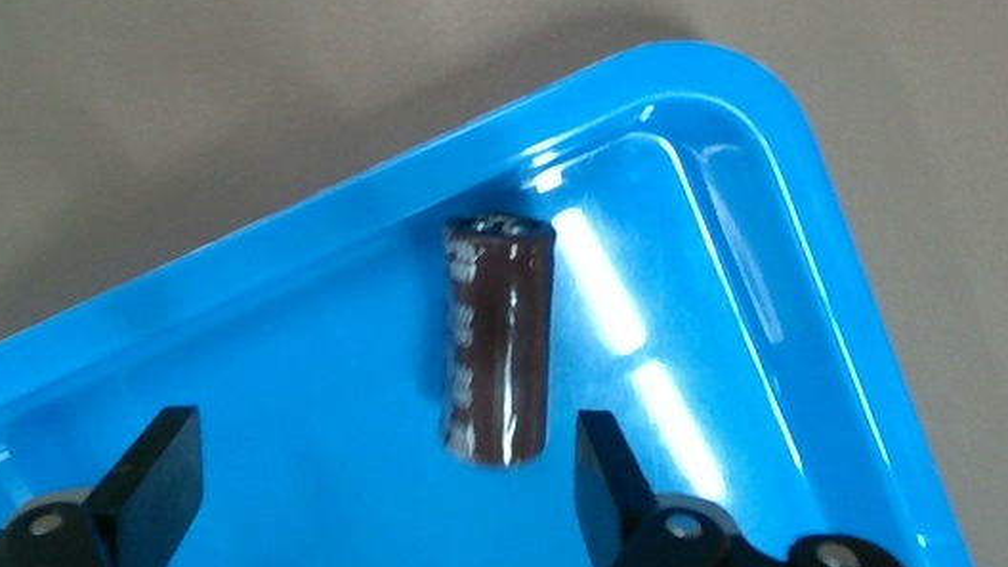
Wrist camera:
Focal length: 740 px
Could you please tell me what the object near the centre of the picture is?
It is a dark brown cylindrical capacitor.
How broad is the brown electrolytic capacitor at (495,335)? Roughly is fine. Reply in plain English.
The brown electrolytic capacitor at (495,335) is roughly 3 cm across.
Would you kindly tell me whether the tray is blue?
Yes, the tray is blue.
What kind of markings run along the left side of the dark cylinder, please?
Pale, blurry printed markings
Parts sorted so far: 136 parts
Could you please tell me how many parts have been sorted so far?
136 parts
